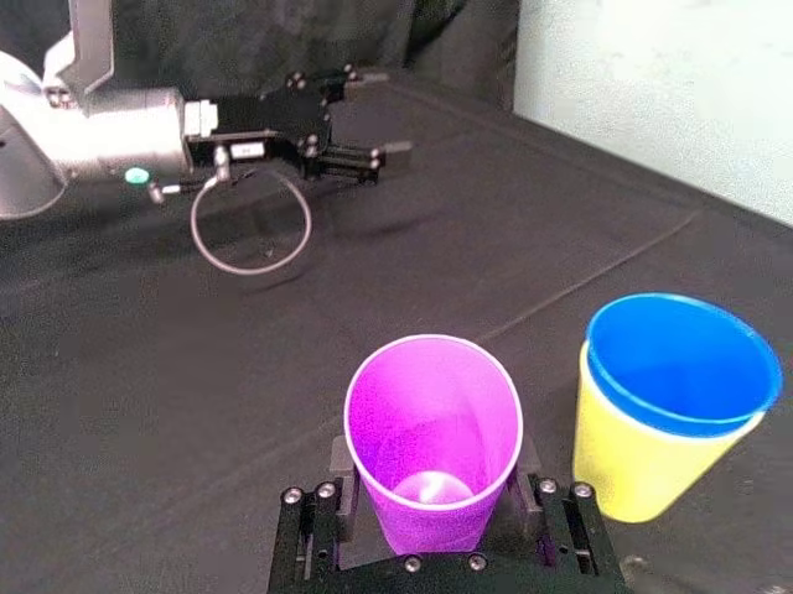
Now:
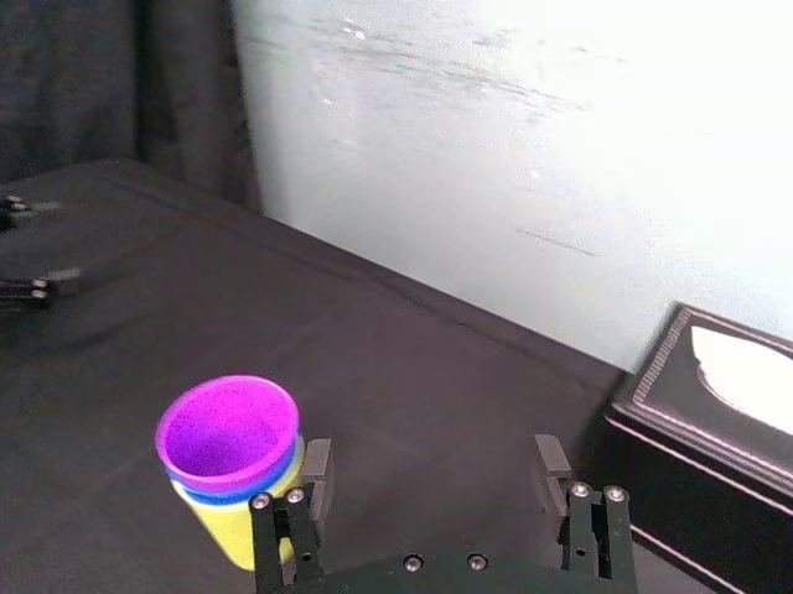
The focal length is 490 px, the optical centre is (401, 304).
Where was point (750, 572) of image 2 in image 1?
out of view
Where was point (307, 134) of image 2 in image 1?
[582, 48]
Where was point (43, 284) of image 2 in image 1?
[378, 154]
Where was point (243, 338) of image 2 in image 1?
[551, 251]
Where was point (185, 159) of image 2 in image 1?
[447, 71]
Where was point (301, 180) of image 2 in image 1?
[560, 104]
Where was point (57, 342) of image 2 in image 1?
[356, 228]
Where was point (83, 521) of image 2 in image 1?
hidden
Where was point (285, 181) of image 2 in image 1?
[538, 105]
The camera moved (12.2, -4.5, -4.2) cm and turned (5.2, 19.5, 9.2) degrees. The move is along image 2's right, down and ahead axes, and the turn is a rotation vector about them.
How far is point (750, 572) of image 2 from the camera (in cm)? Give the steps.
Match in image 1: out of view, so can't triangulate
Depth by eye ~ 25.4 cm
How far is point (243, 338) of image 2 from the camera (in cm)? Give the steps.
Match in image 1: (551, 251)
Lens distortion: small
With the camera's turn undone = (551, 251) rotated by (-5.2, -19.5, -9.2) degrees = (374, 288)
Shift in x = 374 - 243 = 131 px
Pixels from centre = 374 - 401 = -27 px
Depth = (focal length * move right - pixels from centre * move ahead) / shift = (490 * 12.2 - (-27) * (-4.2)) / 131 = (5978 - 113.4) / 131 = 5864.6 / 131 = 44.8 cm
